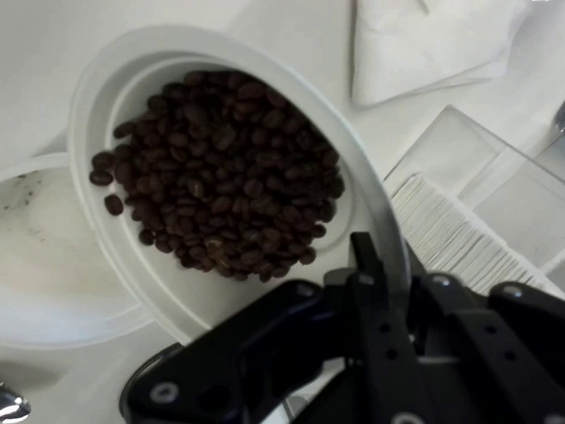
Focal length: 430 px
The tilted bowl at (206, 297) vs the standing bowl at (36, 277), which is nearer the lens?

the tilted bowl

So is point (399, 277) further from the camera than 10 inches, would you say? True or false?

false

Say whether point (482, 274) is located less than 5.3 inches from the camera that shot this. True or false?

false

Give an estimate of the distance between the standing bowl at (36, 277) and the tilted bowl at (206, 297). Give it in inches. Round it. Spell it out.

seven inches

